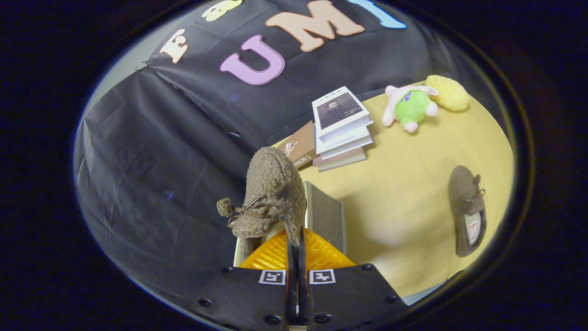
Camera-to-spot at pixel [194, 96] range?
About 65.9 cm.
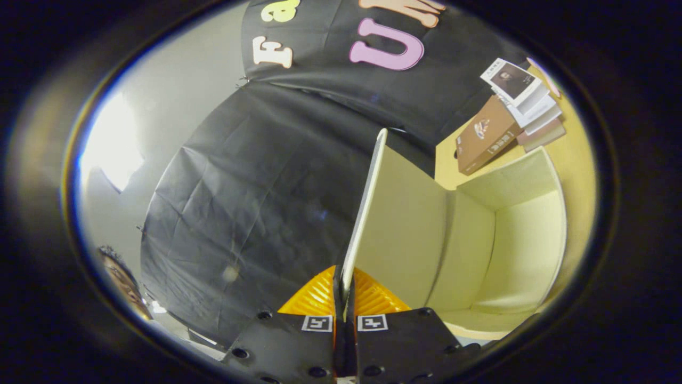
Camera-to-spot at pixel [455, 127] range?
About 67.3 cm.
